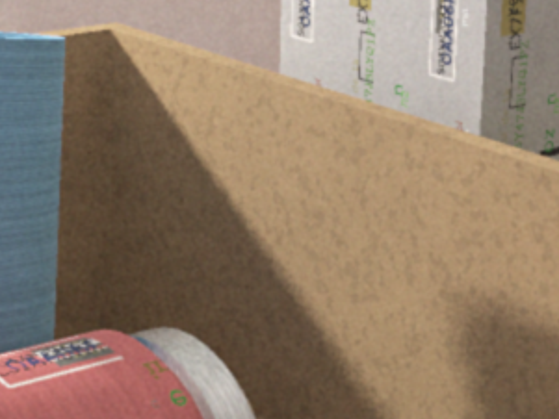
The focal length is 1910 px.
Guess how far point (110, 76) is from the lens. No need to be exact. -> The camera is 27 inches from point (110, 76).
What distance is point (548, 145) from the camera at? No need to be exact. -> It's 23 inches away.
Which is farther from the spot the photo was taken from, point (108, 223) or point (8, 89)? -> That would be point (108, 223).
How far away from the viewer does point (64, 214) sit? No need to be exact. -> Its depth is about 27 inches.
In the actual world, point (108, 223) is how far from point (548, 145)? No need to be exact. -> Approximately 7 inches.
